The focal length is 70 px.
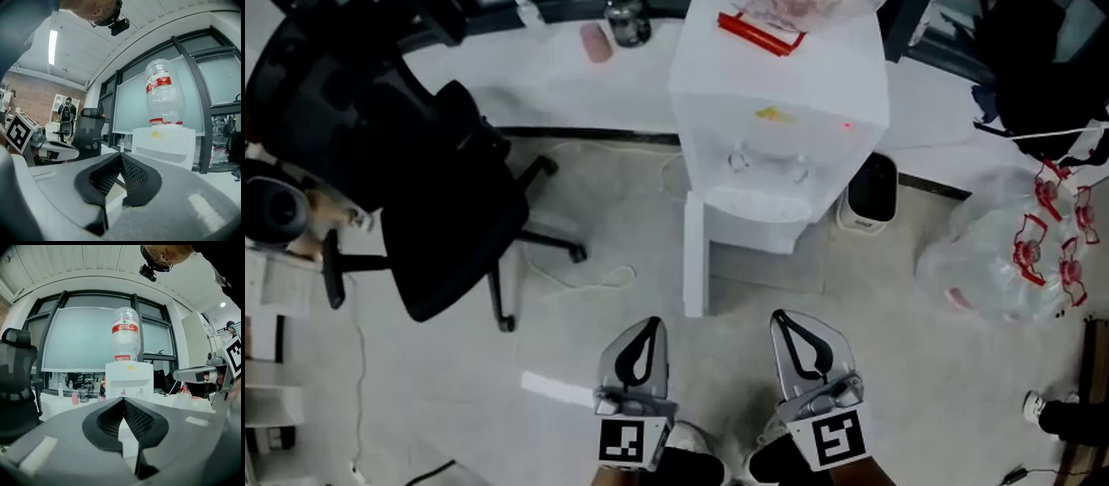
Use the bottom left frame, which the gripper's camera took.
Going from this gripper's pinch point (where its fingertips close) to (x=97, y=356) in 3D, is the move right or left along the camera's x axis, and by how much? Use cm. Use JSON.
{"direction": "left", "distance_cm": 34.7}

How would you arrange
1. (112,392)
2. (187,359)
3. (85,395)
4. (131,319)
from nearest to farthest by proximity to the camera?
(112,392), (131,319), (85,395), (187,359)

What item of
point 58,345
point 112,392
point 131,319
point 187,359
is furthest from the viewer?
point 187,359

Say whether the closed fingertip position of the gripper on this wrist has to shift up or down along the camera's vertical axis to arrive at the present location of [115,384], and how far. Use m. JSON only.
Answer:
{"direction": "down", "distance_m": 0.059}

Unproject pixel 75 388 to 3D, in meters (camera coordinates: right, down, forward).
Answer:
(-0.762, 0.397, 1.065)

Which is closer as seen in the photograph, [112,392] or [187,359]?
[112,392]

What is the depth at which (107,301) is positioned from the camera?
1186mm

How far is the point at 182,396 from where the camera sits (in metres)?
0.746

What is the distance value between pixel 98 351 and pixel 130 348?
70.4 centimetres

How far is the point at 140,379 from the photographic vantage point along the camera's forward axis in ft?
1.286

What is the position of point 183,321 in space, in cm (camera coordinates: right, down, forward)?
(128.0, -90.8, 100.1)

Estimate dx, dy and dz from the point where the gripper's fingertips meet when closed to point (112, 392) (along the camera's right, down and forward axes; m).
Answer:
(-0.057, 0.096, 0.267)

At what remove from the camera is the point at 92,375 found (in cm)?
109.9

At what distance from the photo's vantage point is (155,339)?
4.163 feet

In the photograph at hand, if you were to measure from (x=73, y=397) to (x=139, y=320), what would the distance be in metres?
1.559

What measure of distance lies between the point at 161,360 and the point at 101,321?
4.370 feet

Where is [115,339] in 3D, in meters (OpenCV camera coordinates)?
(-0.031, -0.178, 0.464)

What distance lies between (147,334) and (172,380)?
0.947 meters

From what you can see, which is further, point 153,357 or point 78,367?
point 153,357

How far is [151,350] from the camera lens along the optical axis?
1.219 meters

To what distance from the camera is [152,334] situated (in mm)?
1266

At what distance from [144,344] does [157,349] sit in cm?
28.2

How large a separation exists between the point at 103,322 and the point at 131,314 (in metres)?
0.792

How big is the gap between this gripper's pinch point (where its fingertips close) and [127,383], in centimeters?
30.6

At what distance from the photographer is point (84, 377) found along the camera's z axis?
108.7cm

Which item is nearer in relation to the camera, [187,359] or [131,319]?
[131,319]

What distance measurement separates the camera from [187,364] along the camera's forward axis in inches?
39.07
